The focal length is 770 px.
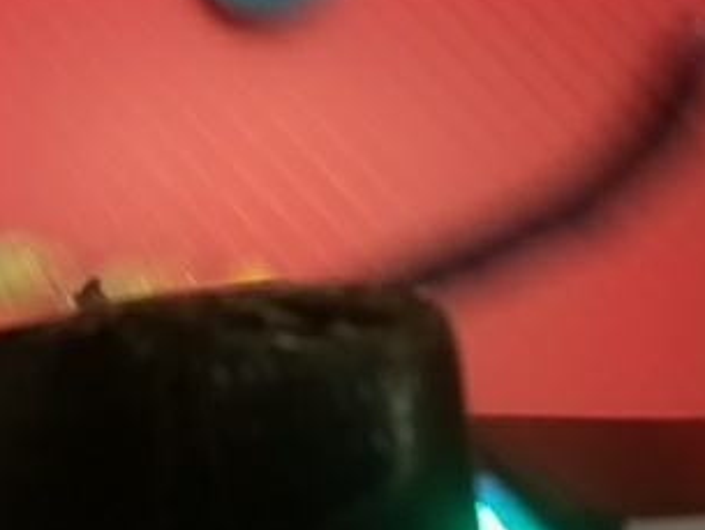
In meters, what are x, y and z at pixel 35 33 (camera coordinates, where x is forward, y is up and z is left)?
(0.190, 0.062, 0.083)

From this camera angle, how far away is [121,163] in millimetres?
195

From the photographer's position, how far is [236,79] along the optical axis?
0.20m

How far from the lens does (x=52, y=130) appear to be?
7.54 inches

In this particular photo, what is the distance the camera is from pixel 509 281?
215 millimetres

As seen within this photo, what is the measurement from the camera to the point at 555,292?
0.714 feet

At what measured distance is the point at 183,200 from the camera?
0.650 feet

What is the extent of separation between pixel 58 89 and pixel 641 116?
0.525 feet

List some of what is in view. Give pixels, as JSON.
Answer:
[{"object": "black box", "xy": [195, 505]}]

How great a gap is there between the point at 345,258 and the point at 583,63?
8.6cm

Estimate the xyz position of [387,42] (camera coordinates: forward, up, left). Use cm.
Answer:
(20.8, 6.0, -1.0)

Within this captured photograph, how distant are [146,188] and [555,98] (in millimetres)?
114

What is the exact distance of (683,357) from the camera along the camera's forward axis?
0.23 m

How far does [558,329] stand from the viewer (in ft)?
0.71

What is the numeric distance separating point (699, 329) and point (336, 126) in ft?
0.38
